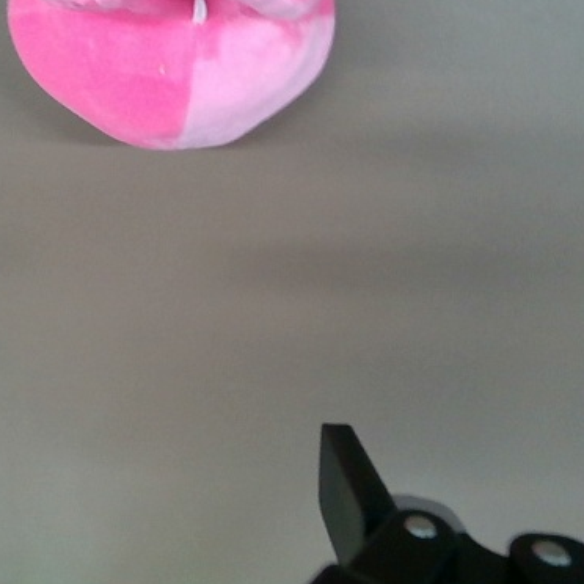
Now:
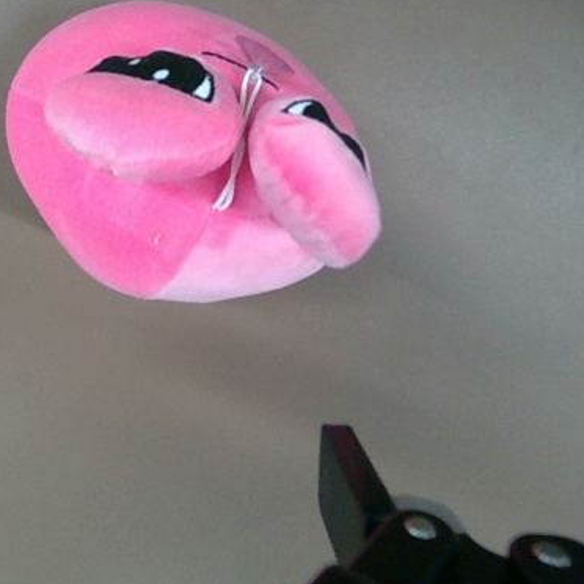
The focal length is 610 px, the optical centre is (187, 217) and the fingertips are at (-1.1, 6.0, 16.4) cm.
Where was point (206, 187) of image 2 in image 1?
[182, 7]
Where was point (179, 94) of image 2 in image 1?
out of view
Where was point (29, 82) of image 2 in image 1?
out of view
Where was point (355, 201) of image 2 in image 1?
out of view
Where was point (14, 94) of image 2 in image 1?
[12, 17]
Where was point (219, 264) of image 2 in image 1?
[220, 72]
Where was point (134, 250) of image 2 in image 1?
[149, 89]
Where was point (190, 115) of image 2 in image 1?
out of view
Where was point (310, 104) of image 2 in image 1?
out of view
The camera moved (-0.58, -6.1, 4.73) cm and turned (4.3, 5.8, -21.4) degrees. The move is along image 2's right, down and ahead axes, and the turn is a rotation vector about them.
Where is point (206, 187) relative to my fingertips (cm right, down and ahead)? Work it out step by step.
Match in image 1: (182, 7)
Lens distortion: small
With the camera's turn undone = (182, 7) rotated by (-4.3, -5.8, 21.4) degrees = (189, 57)
Parallax in y = 57 - 187 = -130 px
Pixels from centre = 57 - 217 = -160 px
Depth = (focal length × move down - pixels from centre × move ahead) / parallax = (610 × (-6.1) - (-160) × 4.73) / (-130) = (-3721 - (-756.8)) / (-130) = -2964.2 / (-130) = 22.8 cm
Right of the camera = (x - centre x) × depth / focal length = (206 - 187) × 22.8 / 610 = 0.7 cm
Down from the camera = (y - centre y) × depth / focal length = (187 - 217) × 22.8 / 610 = -1.1 cm
From the fingertips = (right, down, depth) - fingertips = (0.7, -1.1, 22.8) - (-1.1, 6.0, 16.4) = (1.8, -7.1, 6.4) cm
Between the fingers? no
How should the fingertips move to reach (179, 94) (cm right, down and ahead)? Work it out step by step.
Match in image 1: out of view, so can't triangulate
Estimated depth ≈ 18.3 cm
Right of the camera = (x - centre x) × depth / focal length = (179 - 187) × 18.3 / 610 = -0.2 cm
Down from the camera = (y - centre y) × depth / focal length = (94 - 217) × 18.3 / 610 = -3.7 cm
From the fingertips = (right, down, depth) - fingertips = (-0.2, -3.7, 18.3) - (-1.1, 6.0, 16.4) = (0.9, -9.7, 1.9) cm
Between the fingers? no
